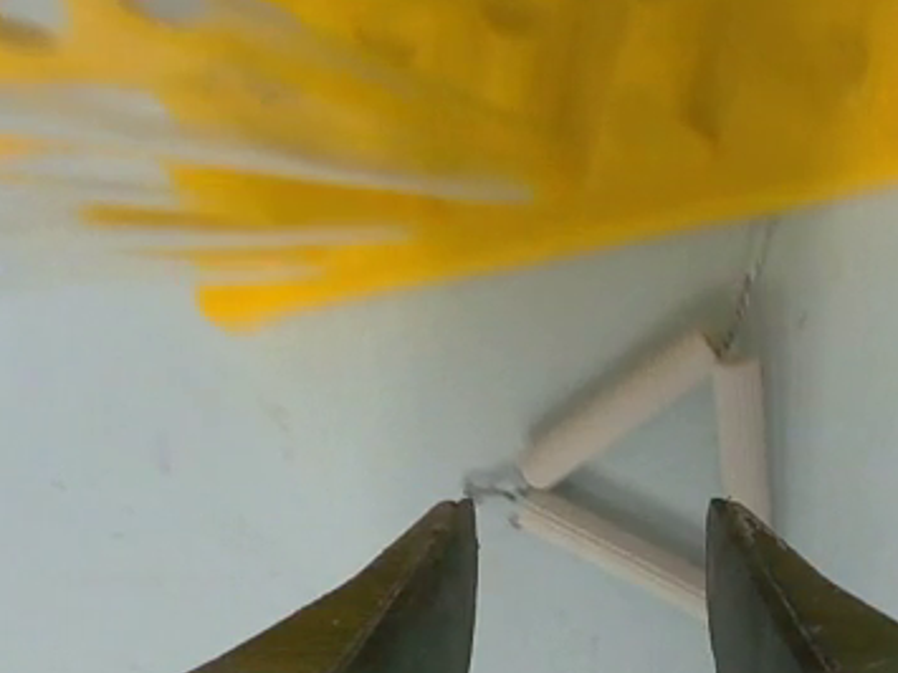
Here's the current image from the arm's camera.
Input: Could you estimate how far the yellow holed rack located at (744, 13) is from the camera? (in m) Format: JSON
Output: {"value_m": 0.200}
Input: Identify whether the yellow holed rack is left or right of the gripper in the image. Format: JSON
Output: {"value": "right"}
